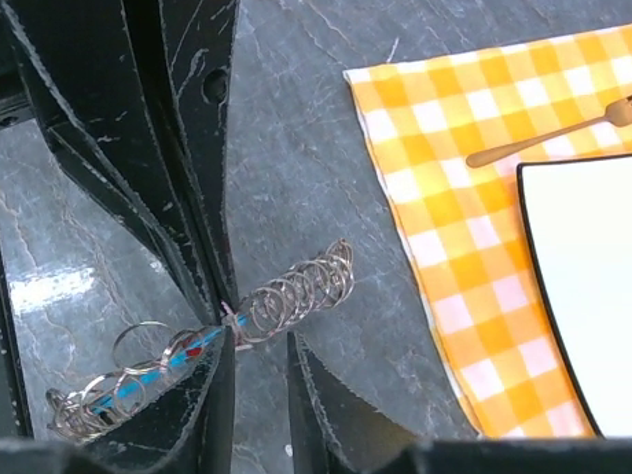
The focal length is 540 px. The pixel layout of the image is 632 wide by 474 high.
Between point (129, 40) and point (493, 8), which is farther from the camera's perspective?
point (493, 8)

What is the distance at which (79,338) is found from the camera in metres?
0.324

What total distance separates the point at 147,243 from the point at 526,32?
17.69 inches

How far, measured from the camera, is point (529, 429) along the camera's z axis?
0.377 metres

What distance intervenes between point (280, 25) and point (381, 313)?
24.3 cm

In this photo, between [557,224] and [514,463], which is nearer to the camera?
[514,463]

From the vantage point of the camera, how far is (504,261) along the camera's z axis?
41.8 cm

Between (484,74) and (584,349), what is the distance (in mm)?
235

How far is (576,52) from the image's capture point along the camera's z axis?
0.507 metres

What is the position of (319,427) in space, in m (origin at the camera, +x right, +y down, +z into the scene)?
(0.001, 0.032, 0.089)

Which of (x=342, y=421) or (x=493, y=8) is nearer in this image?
(x=342, y=421)

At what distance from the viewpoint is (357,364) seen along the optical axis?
1.208 feet

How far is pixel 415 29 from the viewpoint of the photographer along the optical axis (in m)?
0.475

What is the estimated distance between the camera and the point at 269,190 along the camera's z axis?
392mm

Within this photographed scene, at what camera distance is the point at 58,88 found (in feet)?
0.354

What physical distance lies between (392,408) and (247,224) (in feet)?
0.529

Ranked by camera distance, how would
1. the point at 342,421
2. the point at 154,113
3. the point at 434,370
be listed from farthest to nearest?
1. the point at 434,370
2. the point at 154,113
3. the point at 342,421

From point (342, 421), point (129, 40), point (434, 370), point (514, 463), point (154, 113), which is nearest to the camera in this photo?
point (514, 463)

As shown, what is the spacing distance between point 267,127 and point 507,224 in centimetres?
20.0

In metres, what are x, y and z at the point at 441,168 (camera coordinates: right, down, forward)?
(0.096, -0.052, 0.430)

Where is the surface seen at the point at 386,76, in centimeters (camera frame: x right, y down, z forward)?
(5.5, -12.6, 43.9)

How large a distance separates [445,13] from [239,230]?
10.87 inches

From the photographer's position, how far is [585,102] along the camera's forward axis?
49.3 cm
